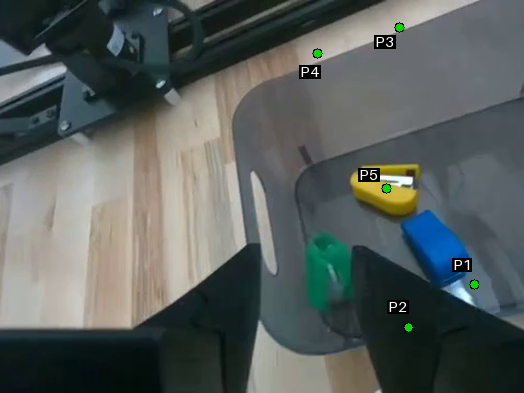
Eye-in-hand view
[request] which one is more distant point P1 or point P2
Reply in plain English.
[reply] Point P1 sits farther back.
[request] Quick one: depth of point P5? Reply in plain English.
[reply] Looks like 8.0 inches.
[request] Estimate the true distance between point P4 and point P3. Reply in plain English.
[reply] Roughly 2.7 inches in a straight line.
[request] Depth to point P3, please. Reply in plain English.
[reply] Around 10.9 inches.
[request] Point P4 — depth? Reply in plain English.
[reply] Somewhere near 11.7 inches.
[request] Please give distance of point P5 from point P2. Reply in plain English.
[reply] ~5.7 inches
